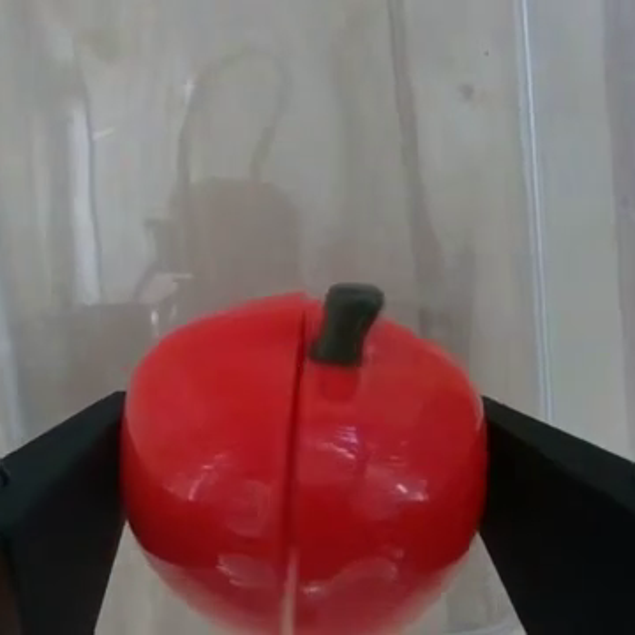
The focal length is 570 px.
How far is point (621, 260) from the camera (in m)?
0.123
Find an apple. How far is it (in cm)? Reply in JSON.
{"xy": [300, 463], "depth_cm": 7.3}
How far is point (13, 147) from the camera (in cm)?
11.6
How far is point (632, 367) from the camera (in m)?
0.126
